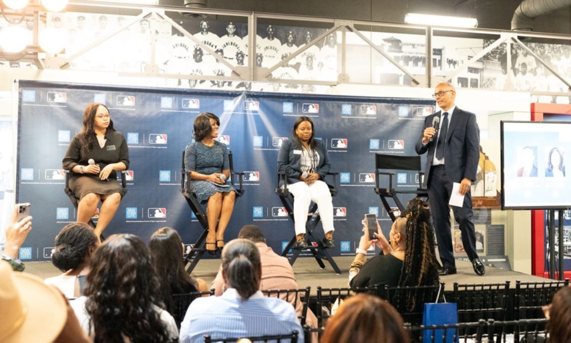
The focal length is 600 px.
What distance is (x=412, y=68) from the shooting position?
34.6ft

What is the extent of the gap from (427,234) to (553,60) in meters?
9.17

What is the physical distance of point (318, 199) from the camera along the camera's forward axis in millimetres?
5414

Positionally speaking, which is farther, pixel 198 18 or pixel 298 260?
pixel 198 18

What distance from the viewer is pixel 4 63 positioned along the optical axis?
8.92 meters

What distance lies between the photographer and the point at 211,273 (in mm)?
5363

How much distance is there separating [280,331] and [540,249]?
665 centimetres

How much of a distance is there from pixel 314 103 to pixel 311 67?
10.1ft

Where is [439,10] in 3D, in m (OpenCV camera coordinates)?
(2.90, -3.04, 11.39)

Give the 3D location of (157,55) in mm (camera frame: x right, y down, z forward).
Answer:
(-1920, -1740, 9047)

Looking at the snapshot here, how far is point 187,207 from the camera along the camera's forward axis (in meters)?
6.20

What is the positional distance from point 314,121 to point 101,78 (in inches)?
97.5

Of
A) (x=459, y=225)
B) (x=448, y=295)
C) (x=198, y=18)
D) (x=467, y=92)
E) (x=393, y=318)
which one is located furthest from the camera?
(x=198, y=18)

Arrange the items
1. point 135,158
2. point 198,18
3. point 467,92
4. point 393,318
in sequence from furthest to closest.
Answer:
point 198,18 → point 467,92 → point 135,158 → point 393,318

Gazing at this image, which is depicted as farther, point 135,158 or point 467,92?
point 467,92

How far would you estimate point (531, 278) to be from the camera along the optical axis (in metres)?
5.13

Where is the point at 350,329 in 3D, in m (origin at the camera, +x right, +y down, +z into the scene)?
(0.14, 0.35, 1.35)

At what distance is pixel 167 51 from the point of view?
910 cm

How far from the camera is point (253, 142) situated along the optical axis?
20.9ft

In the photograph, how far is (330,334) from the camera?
1368mm

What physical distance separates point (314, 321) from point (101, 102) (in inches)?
148

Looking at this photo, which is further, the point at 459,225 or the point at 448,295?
the point at 459,225

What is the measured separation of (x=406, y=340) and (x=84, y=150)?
4.25 m
